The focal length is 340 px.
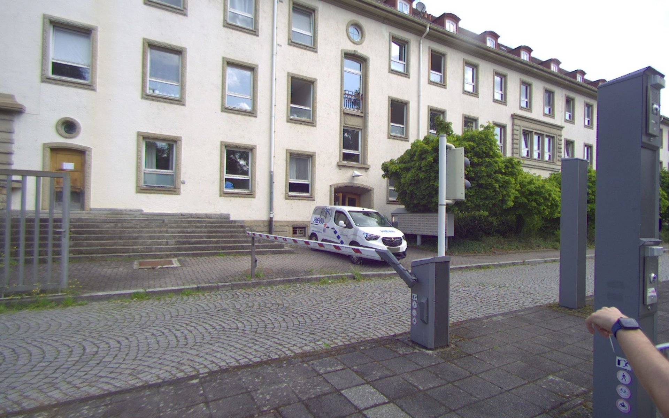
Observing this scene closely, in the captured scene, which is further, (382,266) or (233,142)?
(233,142)

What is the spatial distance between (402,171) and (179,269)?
31.8ft

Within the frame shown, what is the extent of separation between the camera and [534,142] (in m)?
26.8

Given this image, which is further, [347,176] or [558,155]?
[347,176]

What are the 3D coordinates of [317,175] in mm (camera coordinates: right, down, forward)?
(-952, -1719, 16905)

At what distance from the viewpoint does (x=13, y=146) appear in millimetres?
11345

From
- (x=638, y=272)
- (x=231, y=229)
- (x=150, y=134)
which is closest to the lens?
(x=638, y=272)

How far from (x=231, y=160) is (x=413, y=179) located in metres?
10.7

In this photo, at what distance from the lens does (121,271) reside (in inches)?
323

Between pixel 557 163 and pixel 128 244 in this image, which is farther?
pixel 128 244

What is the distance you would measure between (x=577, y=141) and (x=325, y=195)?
24.4m

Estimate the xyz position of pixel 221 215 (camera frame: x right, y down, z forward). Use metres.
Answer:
(-4.90, 0.17, 14.59)

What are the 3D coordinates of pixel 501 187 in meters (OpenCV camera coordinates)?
(6.64, -0.94, 13.83)

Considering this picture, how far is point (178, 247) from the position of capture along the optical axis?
35.6 ft

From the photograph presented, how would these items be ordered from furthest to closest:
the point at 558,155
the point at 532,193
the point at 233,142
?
the point at 532,193 > the point at 233,142 > the point at 558,155

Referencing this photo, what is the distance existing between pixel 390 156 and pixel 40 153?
14986mm

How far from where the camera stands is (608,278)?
8.75 meters

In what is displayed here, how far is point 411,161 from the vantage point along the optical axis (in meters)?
14.4

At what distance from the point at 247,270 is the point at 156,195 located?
279 inches

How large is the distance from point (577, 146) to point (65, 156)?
34411mm

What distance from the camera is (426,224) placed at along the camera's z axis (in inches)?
605

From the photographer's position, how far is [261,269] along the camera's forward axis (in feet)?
29.8

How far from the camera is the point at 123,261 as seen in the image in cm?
927
